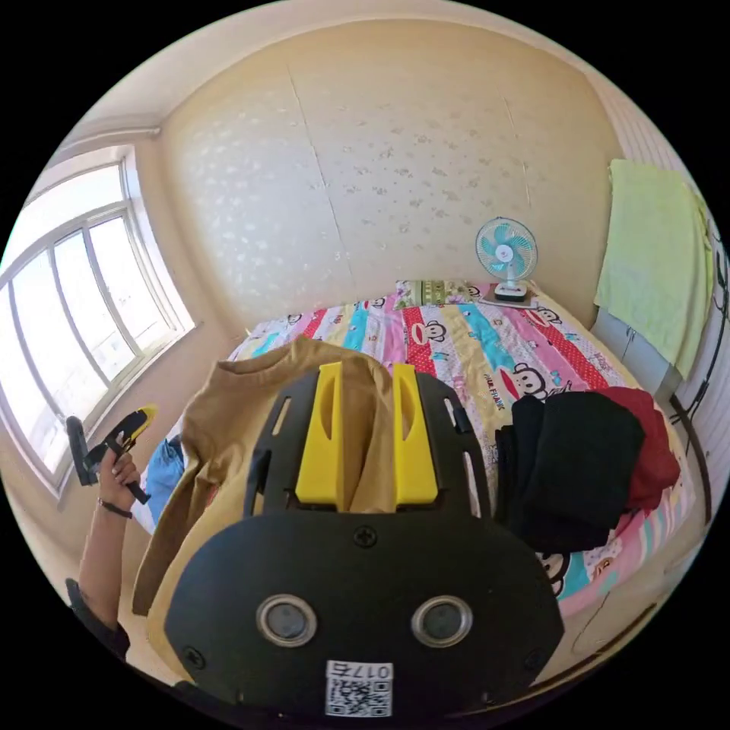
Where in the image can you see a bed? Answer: (471, 341)
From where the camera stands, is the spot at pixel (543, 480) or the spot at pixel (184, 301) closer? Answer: The nearer one is the spot at pixel (543, 480).
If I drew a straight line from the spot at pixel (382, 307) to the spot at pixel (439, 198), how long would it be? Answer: 34.4 inches or so.
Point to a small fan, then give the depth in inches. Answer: (505, 255), 39.5 inches
